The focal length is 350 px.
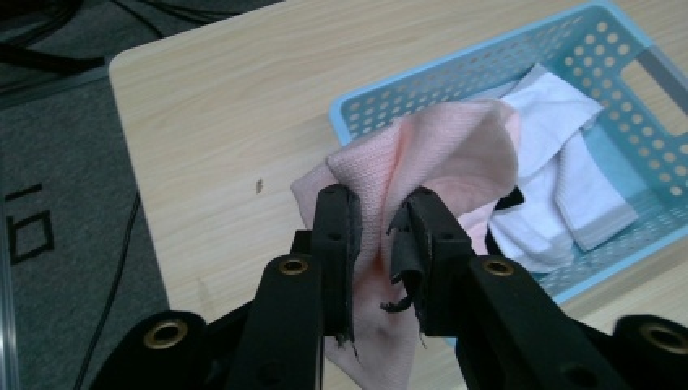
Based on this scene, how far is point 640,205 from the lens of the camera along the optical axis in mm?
349

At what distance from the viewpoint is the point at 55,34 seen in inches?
47.99

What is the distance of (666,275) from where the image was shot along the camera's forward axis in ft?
1.087

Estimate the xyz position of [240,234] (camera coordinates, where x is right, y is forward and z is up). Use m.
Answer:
(-0.098, 0.336, -0.038)

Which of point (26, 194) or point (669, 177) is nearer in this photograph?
point (669, 177)

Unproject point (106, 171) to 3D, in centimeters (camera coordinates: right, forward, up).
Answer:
(-72.0, 105.8, 7.2)

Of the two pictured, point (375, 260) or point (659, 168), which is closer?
point (375, 260)

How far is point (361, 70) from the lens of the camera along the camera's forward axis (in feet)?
1.318

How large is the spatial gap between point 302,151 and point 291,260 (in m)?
0.300

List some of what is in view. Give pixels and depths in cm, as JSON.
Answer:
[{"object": "basket", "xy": [477, 65], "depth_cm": 33.4}]

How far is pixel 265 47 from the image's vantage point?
0.410m

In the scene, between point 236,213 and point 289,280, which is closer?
point 289,280

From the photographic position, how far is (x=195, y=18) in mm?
1248

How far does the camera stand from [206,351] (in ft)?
0.197

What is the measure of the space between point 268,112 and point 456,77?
7.72 inches

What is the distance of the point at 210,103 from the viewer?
0.384m

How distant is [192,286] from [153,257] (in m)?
0.768

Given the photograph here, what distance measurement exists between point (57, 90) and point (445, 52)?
1.304 meters
